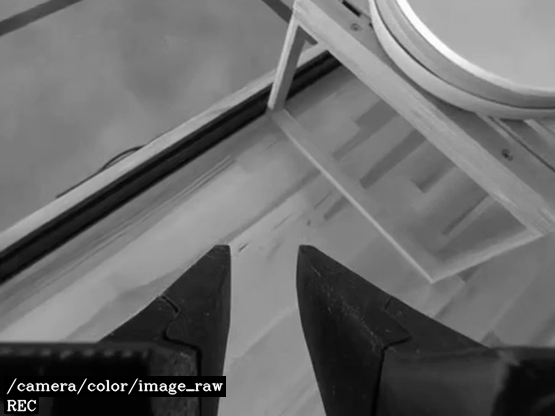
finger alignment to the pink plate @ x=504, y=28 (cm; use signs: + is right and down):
[+18.4, -6.9]
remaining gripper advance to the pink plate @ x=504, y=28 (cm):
21.5
